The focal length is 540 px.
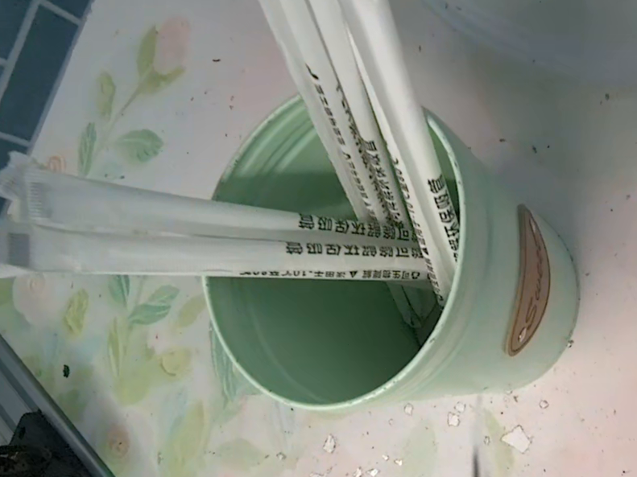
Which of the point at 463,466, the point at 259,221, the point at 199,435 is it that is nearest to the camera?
the point at 259,221

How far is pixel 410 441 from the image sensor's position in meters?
0.325

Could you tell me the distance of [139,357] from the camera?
1.595 ft

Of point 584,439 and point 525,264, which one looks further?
point 584,439

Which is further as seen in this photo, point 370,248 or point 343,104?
point 370,248

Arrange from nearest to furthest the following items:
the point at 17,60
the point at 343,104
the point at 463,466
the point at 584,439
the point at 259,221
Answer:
the point at 343,104 < the point at 259,221 < the point at 584,439 < the point at 463,466 < the point at 17,60

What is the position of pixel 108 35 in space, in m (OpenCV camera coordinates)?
(-0.164, -0.155, 0.570)

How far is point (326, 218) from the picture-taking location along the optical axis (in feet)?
0.767

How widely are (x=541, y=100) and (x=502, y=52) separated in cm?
4.1

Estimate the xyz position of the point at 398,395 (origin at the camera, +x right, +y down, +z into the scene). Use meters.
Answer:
(0.026, 0.047, 0.173)

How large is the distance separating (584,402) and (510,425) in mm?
45

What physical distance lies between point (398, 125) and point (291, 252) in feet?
0.231

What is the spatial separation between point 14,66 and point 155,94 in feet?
0.613

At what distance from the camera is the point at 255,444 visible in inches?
15.74

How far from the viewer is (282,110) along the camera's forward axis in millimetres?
209

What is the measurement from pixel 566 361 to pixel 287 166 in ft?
0.577

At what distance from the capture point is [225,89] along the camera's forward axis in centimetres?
47.6

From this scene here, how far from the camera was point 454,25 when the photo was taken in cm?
35.9

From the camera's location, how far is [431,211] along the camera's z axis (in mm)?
193

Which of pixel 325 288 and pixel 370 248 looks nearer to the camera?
pixel 370 248

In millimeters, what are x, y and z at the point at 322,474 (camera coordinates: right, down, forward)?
(3, 147, 361)

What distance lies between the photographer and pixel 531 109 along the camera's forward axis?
1.038 feet

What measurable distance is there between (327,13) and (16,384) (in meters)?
0.526
